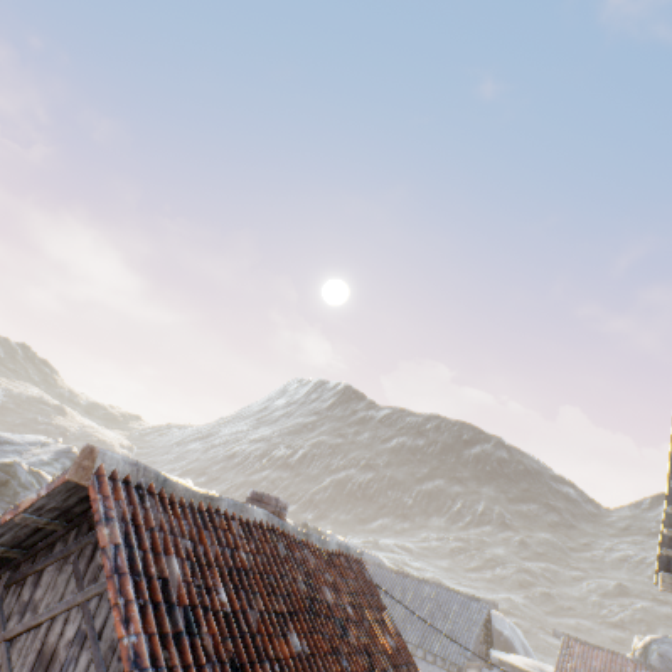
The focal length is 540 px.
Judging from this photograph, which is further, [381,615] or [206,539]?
[381,615]

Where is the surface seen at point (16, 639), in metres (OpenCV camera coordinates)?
(-2.96, 2.74, 4.86)

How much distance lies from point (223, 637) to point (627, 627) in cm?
9151

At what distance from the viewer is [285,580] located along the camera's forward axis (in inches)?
273

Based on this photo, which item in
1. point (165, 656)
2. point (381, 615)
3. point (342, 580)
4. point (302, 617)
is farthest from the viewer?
point (381, 615)

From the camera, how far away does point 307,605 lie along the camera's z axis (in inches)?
280

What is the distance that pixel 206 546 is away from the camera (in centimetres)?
559

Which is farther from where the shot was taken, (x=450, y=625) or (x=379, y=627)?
(x=450, y=625)

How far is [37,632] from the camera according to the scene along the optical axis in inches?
190

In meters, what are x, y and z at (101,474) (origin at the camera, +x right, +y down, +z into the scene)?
(-2.05, 1.17, 4.53)

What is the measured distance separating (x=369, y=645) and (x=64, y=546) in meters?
5.24

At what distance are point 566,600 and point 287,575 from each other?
92.0m

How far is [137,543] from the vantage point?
4546mm

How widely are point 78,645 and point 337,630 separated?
12.6 ft

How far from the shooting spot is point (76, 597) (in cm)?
480

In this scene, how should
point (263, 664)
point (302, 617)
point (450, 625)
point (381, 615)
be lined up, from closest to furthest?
point (263, 664), point (302, 617), point (381, 615), point (450, 625)

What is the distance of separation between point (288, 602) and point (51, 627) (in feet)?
8.93

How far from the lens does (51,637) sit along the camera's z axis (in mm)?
4764

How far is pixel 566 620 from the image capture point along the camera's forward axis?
79863mm

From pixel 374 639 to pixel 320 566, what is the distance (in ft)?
4.82

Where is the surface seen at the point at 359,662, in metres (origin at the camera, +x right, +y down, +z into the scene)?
(0.19, 4.21, 7.73)

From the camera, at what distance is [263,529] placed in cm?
725

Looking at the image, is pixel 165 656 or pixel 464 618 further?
pixel 464 618
